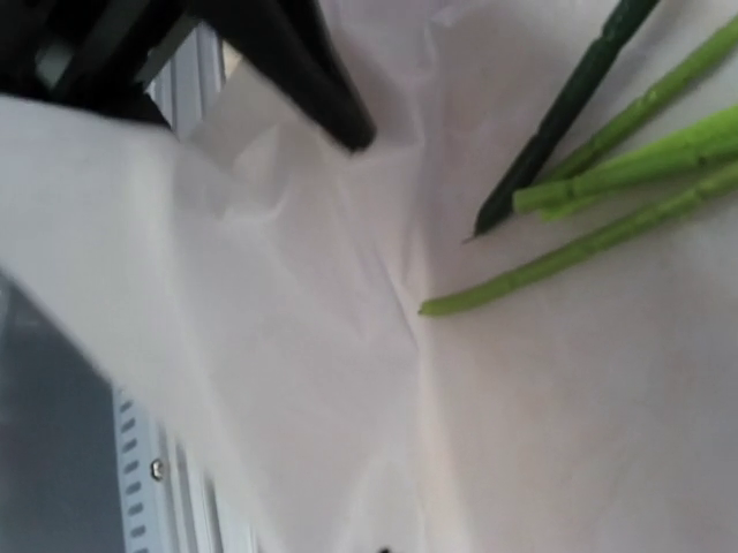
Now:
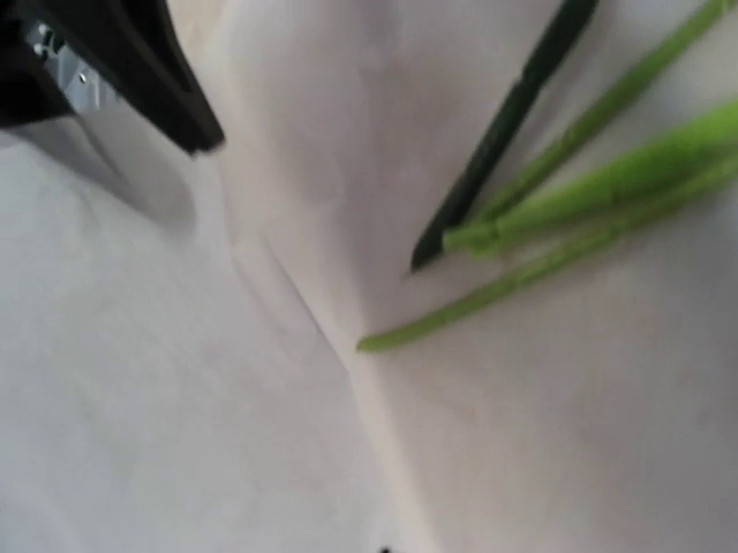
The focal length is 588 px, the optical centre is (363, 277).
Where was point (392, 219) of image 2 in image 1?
[459, 180]
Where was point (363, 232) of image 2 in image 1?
[427, 193]
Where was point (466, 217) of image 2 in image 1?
[537, 179]
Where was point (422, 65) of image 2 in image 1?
[495, 25]
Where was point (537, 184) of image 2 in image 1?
[617, 145]
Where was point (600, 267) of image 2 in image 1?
[683, 232]
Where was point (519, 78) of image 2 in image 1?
[599, 36]
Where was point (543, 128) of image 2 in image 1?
[624, 88]
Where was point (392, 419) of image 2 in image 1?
[450, 389]
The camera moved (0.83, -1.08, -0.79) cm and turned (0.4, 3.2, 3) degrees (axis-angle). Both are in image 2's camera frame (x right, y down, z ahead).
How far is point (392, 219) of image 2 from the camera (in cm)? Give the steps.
Match in image 1: (459, 180)
Lens distortion: small
Corrected for the turn = (459, 180) rotated by (-0.4, -3.2, -3) degrees = (420, 181)
Parallax in y = 181 − 219 = -38 px
Pixels from centre = 181 − 277 = -96 px
Depth = (focal length × move down − pixels from centre × move ahead) / parallax = (588 × (-1.08) − (-96) × (-0.79)) / (-38) = (-635.04 − 75.84) / (-38) = -710.88 / (-38) = 18.7 cm
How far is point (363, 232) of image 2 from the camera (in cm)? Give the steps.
Match in image 1: (427, 193)
Lens distortion: small
Corrected for the turn = (427, 193) rotated by (-0.4, -3.2, -3) degrees = (390, 195)
Parallax in y = 195 − 232 = -37 px
Pixels from centre = 195 − 277 = -82 px
Depth = (focal length × move down − pixels from centre × move ahead) / parallax = (588 × (-1.08) − (-82) × (-0.79)) / (-37) = (-635.04 − 64.78) / (-37) = -699.82 / (-37) = 18.9 cm
